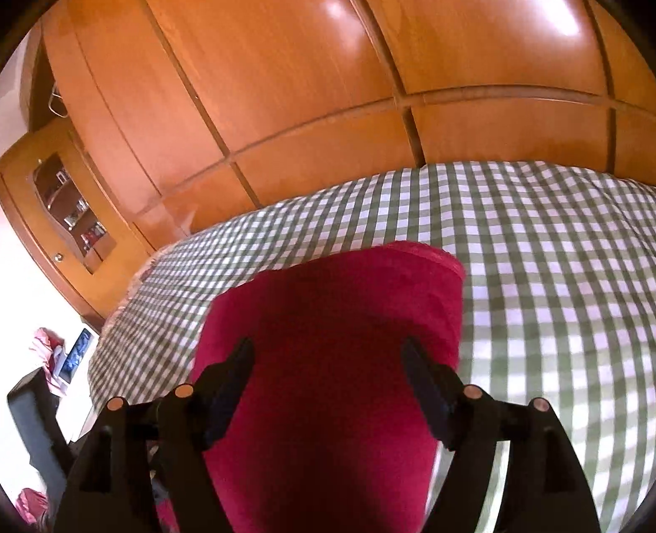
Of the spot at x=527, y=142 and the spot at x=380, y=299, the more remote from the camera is the spot at x=527, y=142.
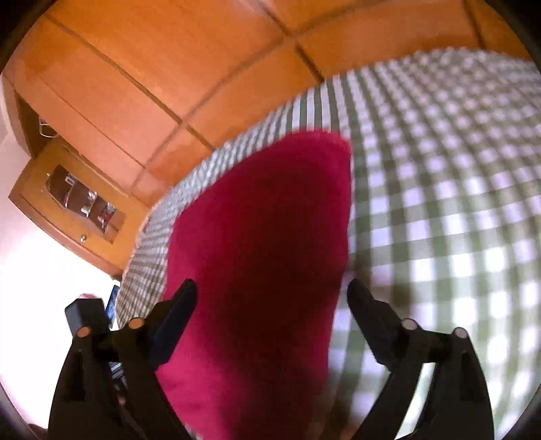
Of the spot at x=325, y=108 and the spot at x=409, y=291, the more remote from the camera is the spot at x=325, y=108.
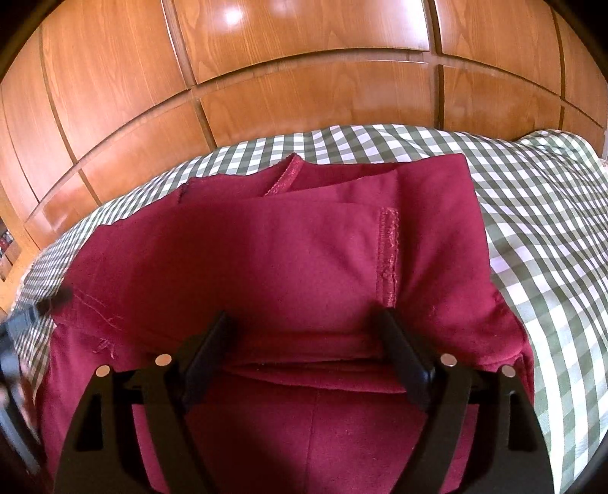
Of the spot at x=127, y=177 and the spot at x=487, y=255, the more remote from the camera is the spot at x=127, y=177.
